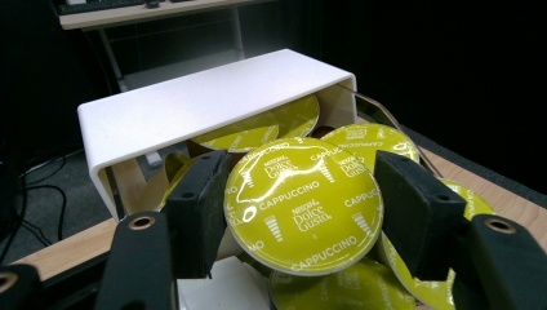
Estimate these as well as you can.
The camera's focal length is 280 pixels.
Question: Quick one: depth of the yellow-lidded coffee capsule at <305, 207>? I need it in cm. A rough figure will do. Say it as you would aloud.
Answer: eight centimetres

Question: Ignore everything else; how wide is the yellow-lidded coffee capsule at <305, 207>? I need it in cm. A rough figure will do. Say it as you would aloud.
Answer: five centimetres

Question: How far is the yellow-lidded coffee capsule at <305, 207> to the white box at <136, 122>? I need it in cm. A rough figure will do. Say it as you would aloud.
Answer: nine centimetres

